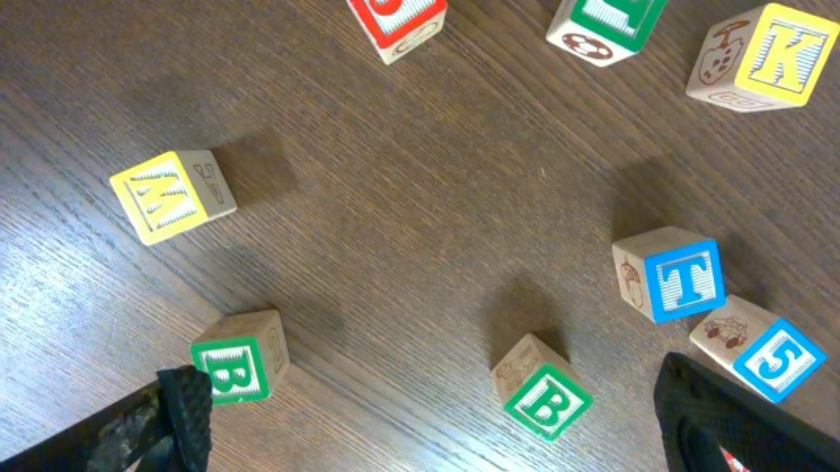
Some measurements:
What's the hand-relative offset to the red-printed block near (400, 21)? No need to be exact.
1 centimetre to the left / 7 centimetres up / 10 centimetres forward
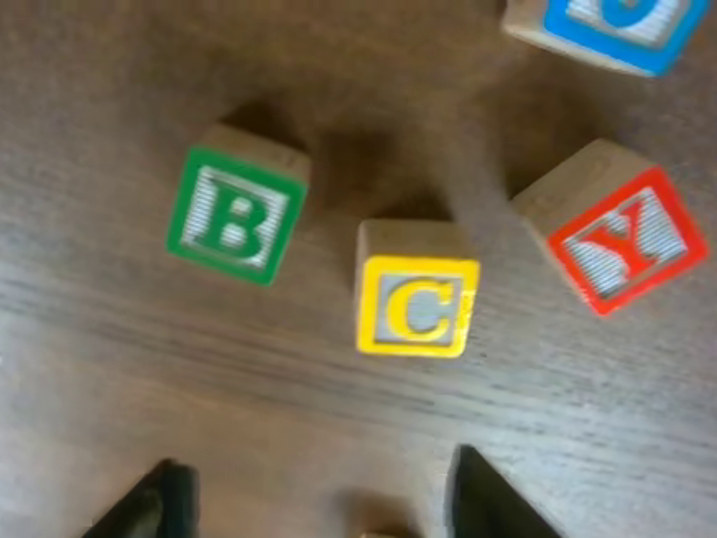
What's the hand-relative offset to the cube near (418, 264)? No need to be exact.
3 centimetres to the right / 2 centimetres up / 6 centimetres forward
